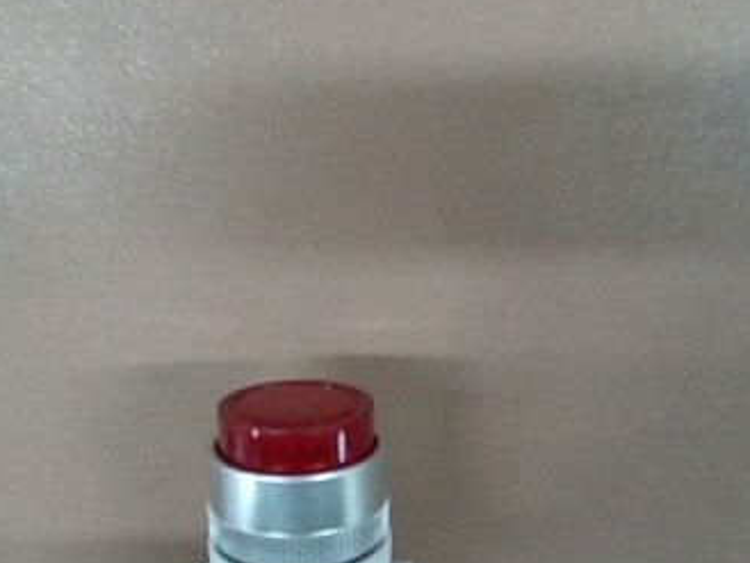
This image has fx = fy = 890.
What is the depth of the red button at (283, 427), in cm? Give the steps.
Physical size ≈ 2.2 cm
Edge pixels: (219, 427), (372, 427)
Apparent size = 372 − 219 = 153 px
Depth = focal length × physical size / apparent size = 890 × 2.2 / 153 = 12.8 cm
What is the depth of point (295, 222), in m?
0.157
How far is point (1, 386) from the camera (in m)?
0.164
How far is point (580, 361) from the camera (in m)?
0.164
